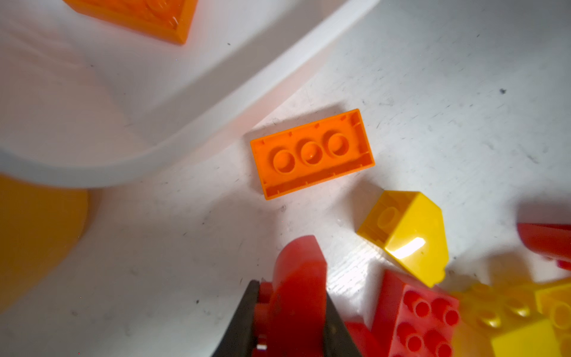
The picture puts the red block at (x=417, y=315) at a depth of 103mm.
The true width of the plastic orange brick at (x=322, y=150) is 33mm.
From one end to the other, the plastic orange brick at (x=322, y=150) is roughly 65mm.
The camera is separated from the plastic orange brick at (x=322, y=150) by 114mm.
